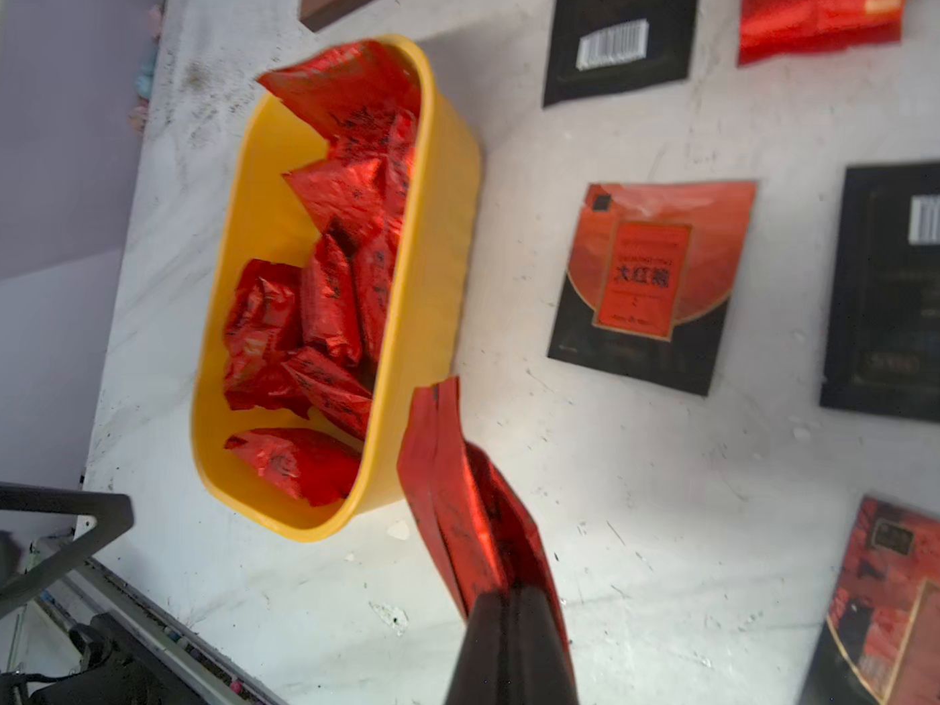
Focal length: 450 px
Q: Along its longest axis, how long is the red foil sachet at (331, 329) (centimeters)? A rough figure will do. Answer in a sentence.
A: Based on the photo, the length of the red foil sachet at (331, 329) is estimated at 7 centimeters.
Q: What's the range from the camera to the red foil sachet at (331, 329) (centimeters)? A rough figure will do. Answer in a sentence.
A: The range from the camera to the red foil sachet at (331, 329) is 26 centimeters.
